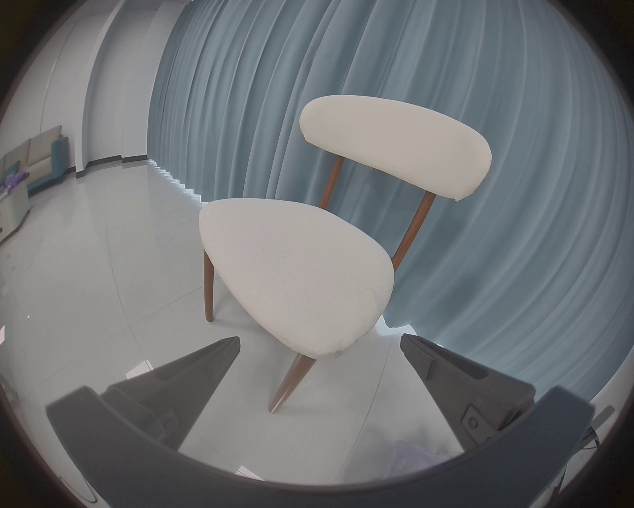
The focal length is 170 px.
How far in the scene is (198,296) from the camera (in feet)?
1.923

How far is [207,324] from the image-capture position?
520mm

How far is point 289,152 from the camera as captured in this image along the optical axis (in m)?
0.613

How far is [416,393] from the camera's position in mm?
505

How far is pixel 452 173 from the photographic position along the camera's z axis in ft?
0.818

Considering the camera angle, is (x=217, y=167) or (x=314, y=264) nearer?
(x=314, y=264)

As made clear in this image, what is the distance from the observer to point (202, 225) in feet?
0.861

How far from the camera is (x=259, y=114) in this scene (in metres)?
0.663

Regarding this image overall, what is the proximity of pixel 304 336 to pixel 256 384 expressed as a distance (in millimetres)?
442

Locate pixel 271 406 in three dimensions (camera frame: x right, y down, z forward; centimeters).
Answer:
(-11.6, 39.1, 34.0)

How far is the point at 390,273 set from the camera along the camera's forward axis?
1.015 ft

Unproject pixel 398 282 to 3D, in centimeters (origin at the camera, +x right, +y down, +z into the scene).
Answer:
(34.4, 12.1, 67.9)

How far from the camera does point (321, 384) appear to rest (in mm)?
481

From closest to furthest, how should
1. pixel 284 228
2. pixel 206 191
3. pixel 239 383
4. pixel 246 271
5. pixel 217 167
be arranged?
1. pixel 246 271
2. pixel 284 228
3. pixel 239 383
4. pixel 217 167
5. pixel 206 191

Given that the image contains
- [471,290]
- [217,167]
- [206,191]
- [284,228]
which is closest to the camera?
[284,228]

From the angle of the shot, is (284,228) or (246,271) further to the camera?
(284,228)

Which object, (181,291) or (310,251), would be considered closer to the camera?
(310,251)

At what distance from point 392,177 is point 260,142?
591 millimetres

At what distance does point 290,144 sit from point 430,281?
736 mm

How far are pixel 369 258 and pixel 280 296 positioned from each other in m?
0.192

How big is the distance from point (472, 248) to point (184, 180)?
6.255 ft

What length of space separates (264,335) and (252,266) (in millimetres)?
463

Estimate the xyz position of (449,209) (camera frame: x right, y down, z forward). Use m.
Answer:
(0.454, -0.154, 0.486)
